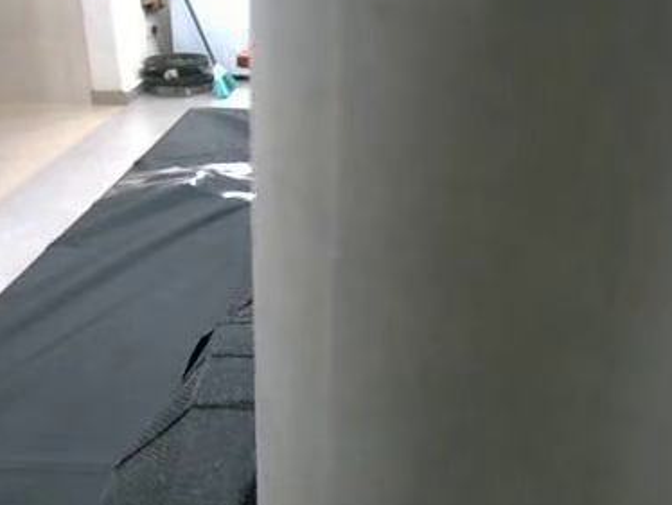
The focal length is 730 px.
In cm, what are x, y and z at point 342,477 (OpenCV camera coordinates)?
(0.1, 1.8, 5.8)

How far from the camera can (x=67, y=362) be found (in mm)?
387

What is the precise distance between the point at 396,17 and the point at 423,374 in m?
0.026

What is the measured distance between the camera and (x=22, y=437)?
0.336 m

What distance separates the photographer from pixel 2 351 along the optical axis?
39.8 centimetres

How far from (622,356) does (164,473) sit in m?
0.040

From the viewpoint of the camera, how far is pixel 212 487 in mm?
64

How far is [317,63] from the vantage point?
2.07 inches

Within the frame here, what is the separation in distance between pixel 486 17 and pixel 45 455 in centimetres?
32.4

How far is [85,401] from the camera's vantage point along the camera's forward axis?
14.07 inches

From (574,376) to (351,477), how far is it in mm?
19

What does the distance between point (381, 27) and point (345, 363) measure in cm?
2.5

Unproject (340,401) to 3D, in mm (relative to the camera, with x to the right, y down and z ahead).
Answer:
(0, 12, 57)

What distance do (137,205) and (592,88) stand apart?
551 millimetres

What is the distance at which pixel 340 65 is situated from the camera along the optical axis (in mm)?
52

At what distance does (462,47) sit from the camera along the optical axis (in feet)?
0.160

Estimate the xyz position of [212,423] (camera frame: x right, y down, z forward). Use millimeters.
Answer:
(-11, 16, 69)

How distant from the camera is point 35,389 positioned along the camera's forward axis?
1.204ft
